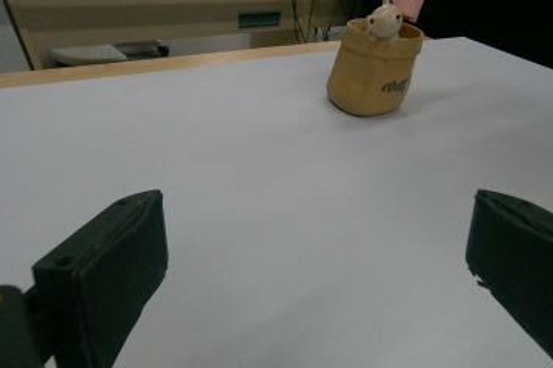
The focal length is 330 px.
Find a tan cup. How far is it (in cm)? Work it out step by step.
Position in the image: (369, 82)
Opposite edges: (336, 55), (411, 79)
Size in the image = sqrt((411 - 336)^2 + (79 - 55)^2) = 79 px
True size: about 7.8 cm
Distance = focal length * true size / size in the image = 330 * 7.8 / 79 = 32.6 cm
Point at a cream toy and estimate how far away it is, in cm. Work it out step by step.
Position in the image: (384, 20)
Opposite edges: (368, 18), (401, 24)
Size in the image = sqrt((401 - 368)^2 + (24 - 18)^2) = 34 px
True size: about 2.8 cm
Distance = focal length * true size / size in the image = 330 * 2.8 / 34 = 27.2 cm
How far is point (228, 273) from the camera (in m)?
0.18
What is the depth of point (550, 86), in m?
0.47
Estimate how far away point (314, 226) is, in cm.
21.4
